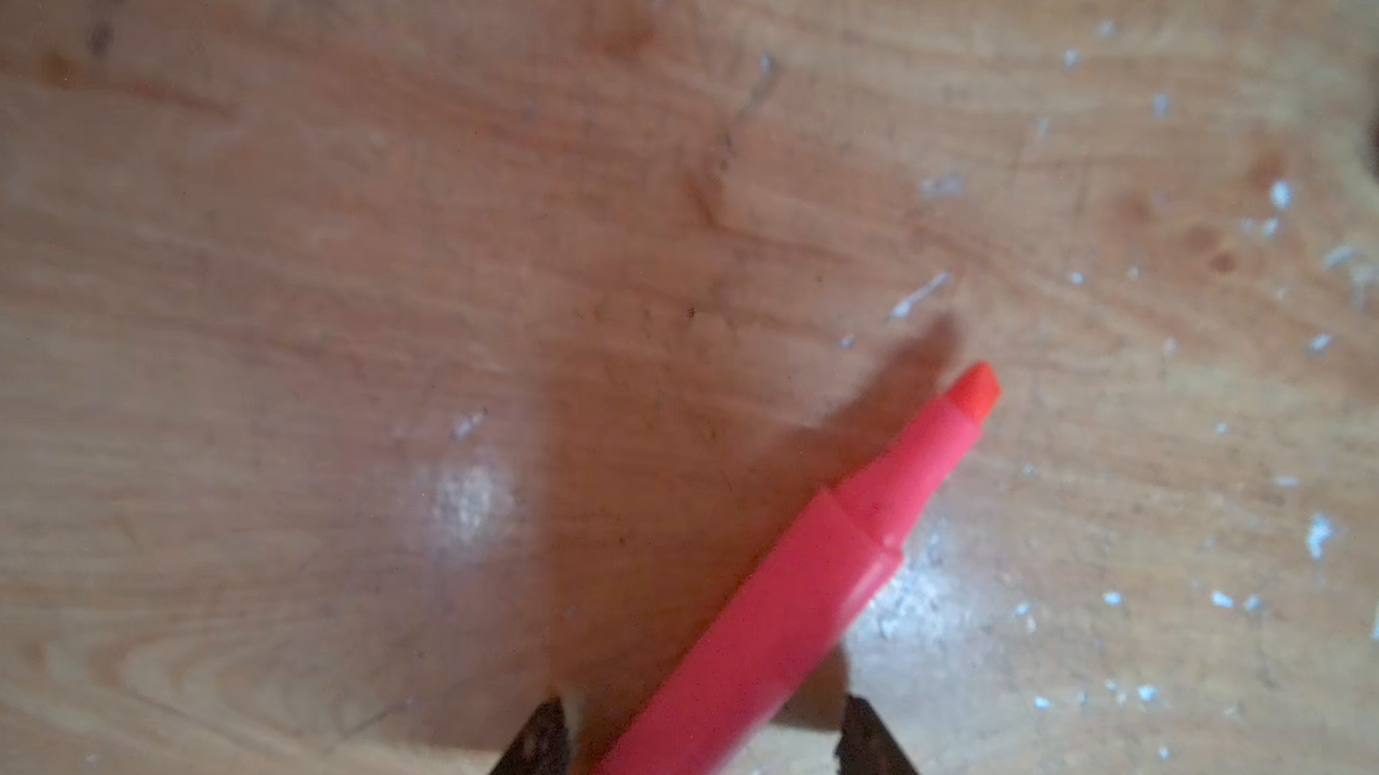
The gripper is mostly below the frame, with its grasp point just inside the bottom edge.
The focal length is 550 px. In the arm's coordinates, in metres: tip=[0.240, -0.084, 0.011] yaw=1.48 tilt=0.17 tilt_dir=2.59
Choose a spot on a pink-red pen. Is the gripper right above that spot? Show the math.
Pink-red pen: at (744, 651)
Where the gripper would land: (690, 734)
Gap right in the image ~ 0.008 m
Gap up in the image ~ 0.023 m
Image right, in the arm's axes = (cos(yaw), sin(yaw)) = (cos(1.48), sin(1.48)) = (0.091, 0.996)
Image up, in the arm's axes = (-sin(yaw), cos(yaw)) = (-0.996, 0.091)
Move = gap right * image right + gap up * image up = 0.008 * (0.091, 0.996) + 0.023 * (-0.996, 0.091) = (-0.022, 0.010) m
Target = tip + move = (0.240, -0.084) + (-0.022, 0.010) = (0.218, -0.074) m
Distance to move = sqrt((-0.022)**2 + 0.010**2) = 0.024 m
Lined up (within 0.02 m)? 0.024 >= 0.02, so no
